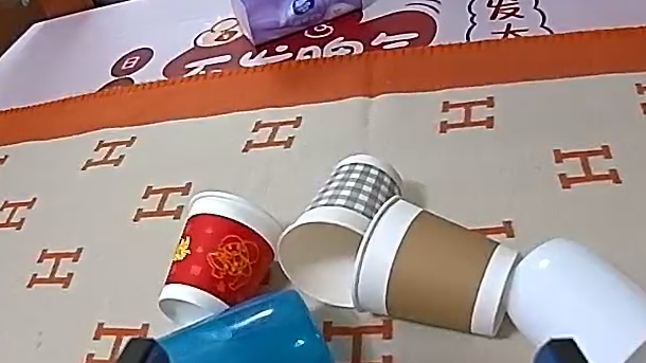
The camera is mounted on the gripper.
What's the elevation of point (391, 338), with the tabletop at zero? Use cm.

0.0

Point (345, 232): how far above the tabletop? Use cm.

6.1

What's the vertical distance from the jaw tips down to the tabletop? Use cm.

21.2

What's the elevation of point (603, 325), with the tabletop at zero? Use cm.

5.2

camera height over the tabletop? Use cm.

32.3

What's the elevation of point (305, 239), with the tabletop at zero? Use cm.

5.3

